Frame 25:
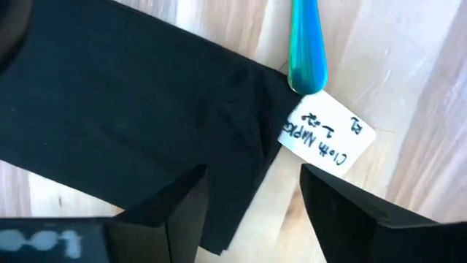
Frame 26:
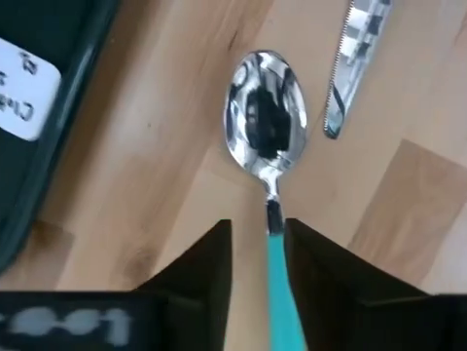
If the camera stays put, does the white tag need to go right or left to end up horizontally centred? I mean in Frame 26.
right
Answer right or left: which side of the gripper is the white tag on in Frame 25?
right
